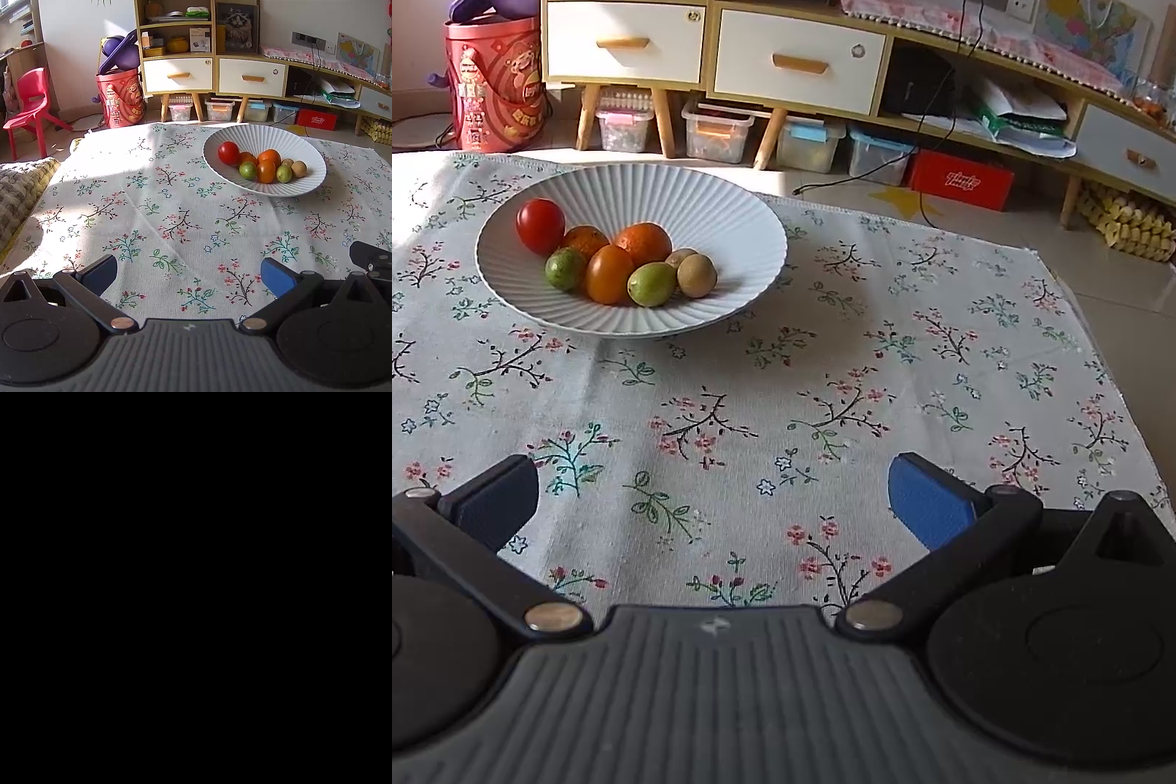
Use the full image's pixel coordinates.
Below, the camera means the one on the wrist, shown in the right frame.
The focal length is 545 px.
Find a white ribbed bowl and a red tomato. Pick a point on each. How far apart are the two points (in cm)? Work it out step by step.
White ribbed bowl: pixel (747, 246), depth ≈ 37.2 cm
Red tomato: pixel (541, 225), depth ≈ 34.4 cm
Offset across the image ≈ 13.8 cm
Depth offset = 37.2 - 34.4 = 2.8 cm
Distance = √(offset across the image² + depth offset²) = √(13.8² + 2.8²) = 14.1 cm
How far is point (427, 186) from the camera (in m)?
0.445
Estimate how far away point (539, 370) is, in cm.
30.8
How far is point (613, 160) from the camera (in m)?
1.259
